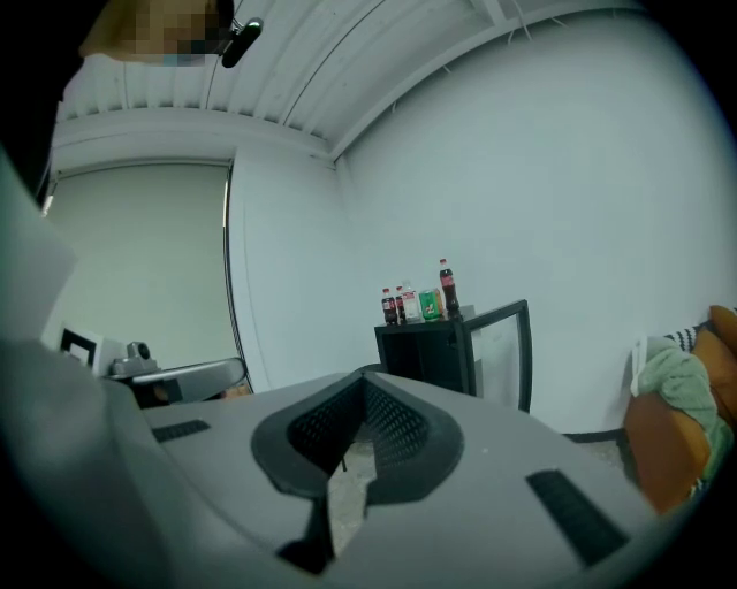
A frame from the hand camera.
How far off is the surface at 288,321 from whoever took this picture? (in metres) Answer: 1.086 metres
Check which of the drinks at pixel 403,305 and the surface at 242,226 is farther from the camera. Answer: the surface at 242,226
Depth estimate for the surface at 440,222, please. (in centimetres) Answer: 104.9 centimetres
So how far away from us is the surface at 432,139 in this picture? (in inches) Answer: 38.2 inches
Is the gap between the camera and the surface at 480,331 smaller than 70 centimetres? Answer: yes
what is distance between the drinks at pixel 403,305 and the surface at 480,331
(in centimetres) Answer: 36.1 centimetres
